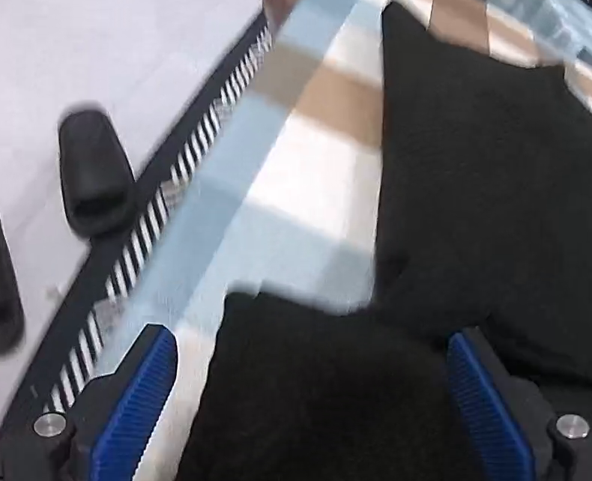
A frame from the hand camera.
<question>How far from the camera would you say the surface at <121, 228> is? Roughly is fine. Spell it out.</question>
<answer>Seventy-six centimetres</answer>
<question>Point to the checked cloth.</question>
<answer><293, 159></answer>
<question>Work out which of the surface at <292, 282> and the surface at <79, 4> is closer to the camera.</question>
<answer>The surface at <292, 282></answer>
